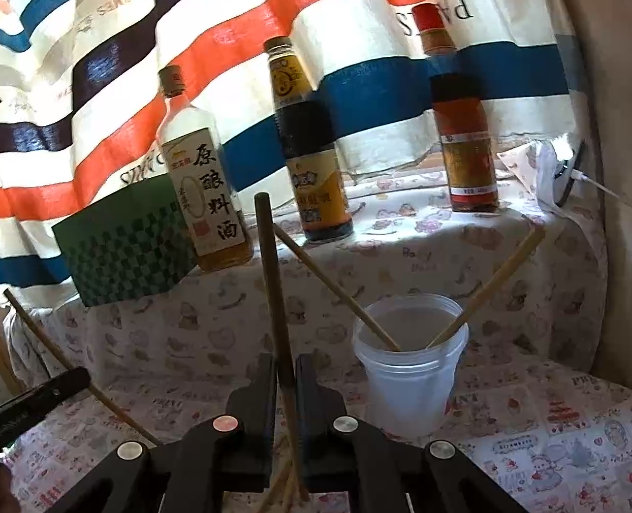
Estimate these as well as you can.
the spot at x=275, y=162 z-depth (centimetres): 36.3
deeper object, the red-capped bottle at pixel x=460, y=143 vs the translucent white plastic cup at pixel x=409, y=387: red-capped bottle
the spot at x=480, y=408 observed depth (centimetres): 24.2
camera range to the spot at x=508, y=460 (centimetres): 17.7
